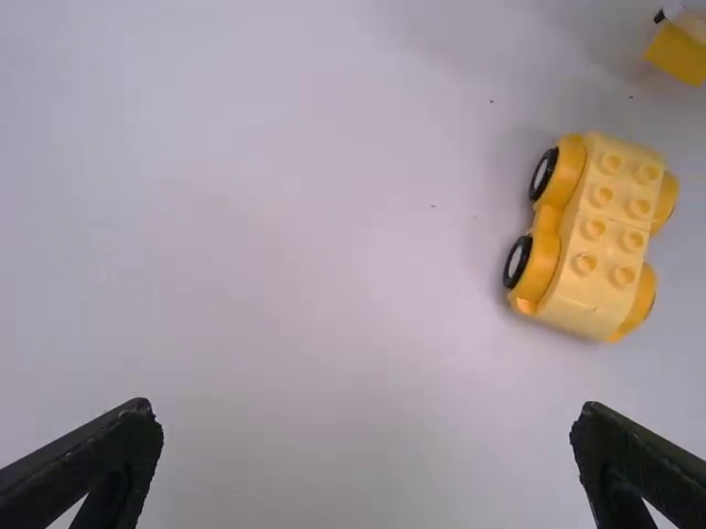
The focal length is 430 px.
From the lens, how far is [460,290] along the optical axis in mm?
220

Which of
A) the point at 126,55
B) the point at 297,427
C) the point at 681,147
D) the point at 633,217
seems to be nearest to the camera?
the point at 633,217

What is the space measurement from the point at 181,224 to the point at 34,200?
0.281 feet

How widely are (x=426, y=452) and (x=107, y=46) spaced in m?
0.29

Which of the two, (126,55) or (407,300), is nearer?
(407,300)

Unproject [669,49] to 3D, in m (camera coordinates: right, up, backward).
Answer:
(0.156, 0.112, -0.217)

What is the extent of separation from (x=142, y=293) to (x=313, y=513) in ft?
0.46

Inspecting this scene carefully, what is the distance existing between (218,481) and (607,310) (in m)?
0.19

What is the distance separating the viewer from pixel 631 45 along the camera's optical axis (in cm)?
24.3

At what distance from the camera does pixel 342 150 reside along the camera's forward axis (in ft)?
0.77

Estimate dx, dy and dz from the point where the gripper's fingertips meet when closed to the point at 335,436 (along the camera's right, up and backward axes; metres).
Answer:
(-0.013, -0.047, -0.113)

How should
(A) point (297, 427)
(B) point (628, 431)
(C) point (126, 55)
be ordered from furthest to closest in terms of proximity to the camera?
(C) point (126, 55)
(A) point (297, 427)
(B) point (628, 431)

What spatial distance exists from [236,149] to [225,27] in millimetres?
80

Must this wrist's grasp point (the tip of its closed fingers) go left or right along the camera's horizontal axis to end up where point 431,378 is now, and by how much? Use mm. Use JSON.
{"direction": "right", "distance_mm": 34}

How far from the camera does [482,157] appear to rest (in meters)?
0.23

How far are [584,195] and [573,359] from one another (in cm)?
8.1

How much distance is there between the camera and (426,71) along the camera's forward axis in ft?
0.80

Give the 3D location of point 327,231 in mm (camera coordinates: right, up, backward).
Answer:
(-19, 19, -228)

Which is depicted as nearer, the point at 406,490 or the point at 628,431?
the point at 628,431

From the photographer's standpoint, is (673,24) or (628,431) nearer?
(628,431)

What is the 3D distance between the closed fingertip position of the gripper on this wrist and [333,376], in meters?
0.12

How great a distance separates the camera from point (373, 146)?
0.24 meters

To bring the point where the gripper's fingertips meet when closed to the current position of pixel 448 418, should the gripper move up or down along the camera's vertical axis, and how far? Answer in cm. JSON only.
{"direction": "down", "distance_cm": 3.8}

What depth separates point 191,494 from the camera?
0.671 feet

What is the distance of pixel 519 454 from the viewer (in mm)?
204

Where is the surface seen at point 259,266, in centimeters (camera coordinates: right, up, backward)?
(-5.4, 0.1, -22.5)

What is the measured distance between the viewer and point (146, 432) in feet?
0.29
